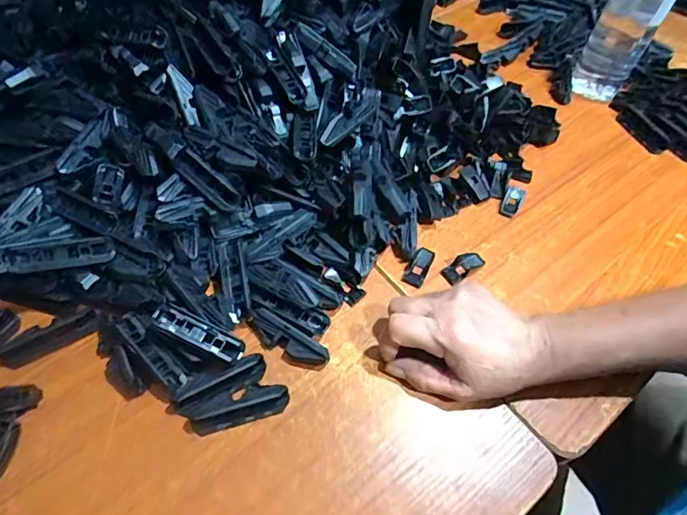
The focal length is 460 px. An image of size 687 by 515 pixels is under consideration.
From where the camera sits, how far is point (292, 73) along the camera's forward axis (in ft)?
1.443

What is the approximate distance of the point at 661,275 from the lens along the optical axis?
445 mm

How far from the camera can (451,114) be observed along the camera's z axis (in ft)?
1.592

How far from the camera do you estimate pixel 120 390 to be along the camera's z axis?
35.7cm

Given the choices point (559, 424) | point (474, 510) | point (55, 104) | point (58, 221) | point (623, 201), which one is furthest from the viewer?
point (623, 201)

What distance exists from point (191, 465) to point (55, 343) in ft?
0.512

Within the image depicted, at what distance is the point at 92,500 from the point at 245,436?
0.358ft

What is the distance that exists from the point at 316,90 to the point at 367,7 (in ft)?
0.402

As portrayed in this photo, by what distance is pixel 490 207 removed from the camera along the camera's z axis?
19.00 inches

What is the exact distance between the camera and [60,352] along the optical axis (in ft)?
1.228

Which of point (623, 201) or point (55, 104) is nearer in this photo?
point (55, 104)

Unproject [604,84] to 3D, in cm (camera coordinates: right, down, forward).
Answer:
(33.6, -22.3, 59.2)

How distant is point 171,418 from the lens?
348 millimetres

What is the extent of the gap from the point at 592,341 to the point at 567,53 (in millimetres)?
465

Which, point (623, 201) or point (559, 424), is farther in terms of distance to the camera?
point (623, 201)

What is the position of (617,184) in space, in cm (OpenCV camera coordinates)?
(30.8, -8.2, 51.7)

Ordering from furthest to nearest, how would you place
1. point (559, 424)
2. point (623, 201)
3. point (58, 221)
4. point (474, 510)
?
1. point (623, 201)
2. point (58, 221)
3. point (559, 424)
4. point (474, 510)

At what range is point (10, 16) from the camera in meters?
0.506

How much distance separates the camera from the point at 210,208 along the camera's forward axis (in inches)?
15.61

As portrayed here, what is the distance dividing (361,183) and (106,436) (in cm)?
28.6

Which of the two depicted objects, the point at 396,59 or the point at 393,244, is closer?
the point at 393,244

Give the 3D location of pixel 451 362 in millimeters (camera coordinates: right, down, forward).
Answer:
(78, 76, 335)

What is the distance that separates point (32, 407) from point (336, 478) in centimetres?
23.5
